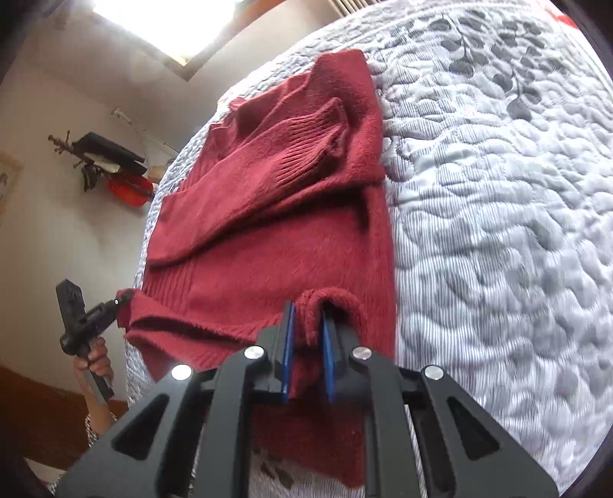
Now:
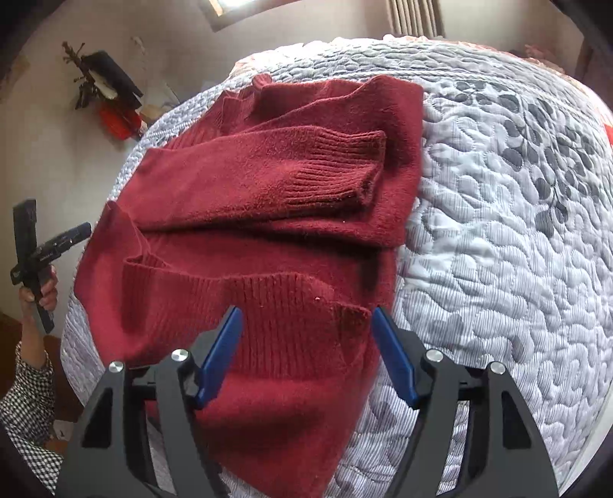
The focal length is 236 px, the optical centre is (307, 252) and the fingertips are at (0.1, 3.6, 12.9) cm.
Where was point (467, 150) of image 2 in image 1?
[415, 80]
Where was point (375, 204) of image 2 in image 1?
[347, 153]
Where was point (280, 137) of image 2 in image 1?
[263, 140]
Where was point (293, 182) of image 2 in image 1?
[280, 167]
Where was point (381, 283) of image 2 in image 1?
[373, 215]
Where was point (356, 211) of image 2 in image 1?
[333, 166]
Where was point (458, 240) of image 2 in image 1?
[433, 154]
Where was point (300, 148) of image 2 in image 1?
[280, 141]
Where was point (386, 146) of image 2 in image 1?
[344, 108]
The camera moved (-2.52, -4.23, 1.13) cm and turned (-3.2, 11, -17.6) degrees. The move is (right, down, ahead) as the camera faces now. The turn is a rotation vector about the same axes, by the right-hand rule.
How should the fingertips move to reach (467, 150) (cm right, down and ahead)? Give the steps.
In image 1: (415, 80)
Lens distortion: too large to triangulate
Depth ≈ 14.9 cm
Right of the camera ≈ 13.2 cm
Down from the camera ≈ -8.4 cm
From the fingertips = (right, down, depth) - fingertips = (13.2, -8.4, 14.9) - (0.1, 3.6, 12.9) = (13.1, -12.0, 2.0) cm
Between the fingers? no
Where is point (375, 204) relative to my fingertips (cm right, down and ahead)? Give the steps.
In image 1: (347, 153)
Lens distortion: small
With the camera's turn undone = (347, 153) rotated by (3.2, -11, 17.6) degrees = (332, 150)
Shift in y = 150 - 204 = -54 px
Pixels from centre = 150 - 252 = -102 px
Depth = (focal length · move down - pixels from centre · move ahead) / shift = (236 · (-4.23) - (-102) · 1.13) / (-54) = (-998.28 - (-115.26)) / (-54) = -883.02 / (-54) = 16.4 cm
Right of the camera ≈ 4.9 cm
Down from the camera ≈ -3.5 cm
From the fingertips = (right, down, depth) - fingertips = (4.9, -3.5, 16.4) - (0.1, 3.6, 12.9) = (4.8, -7.1, 3.5) cm
Between the fingers? no
